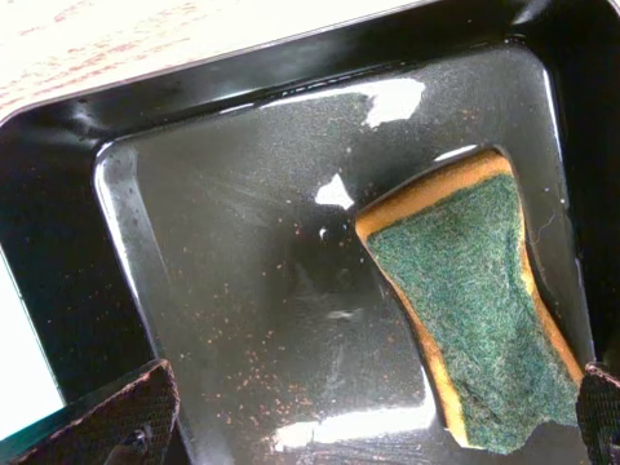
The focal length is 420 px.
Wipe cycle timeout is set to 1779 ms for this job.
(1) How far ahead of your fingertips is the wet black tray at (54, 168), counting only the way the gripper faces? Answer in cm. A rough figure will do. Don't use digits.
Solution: six centimetres
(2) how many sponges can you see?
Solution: just one
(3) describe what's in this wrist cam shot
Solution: A green and orange scouring sponge lies in a wet black tray with small reddish-brown crumbs scattered on its bottom, and dark gripper fingers show at the lower corners.
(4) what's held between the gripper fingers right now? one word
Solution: nothing
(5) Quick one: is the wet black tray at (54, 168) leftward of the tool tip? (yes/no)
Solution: yes
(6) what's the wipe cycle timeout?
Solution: 1779 ms
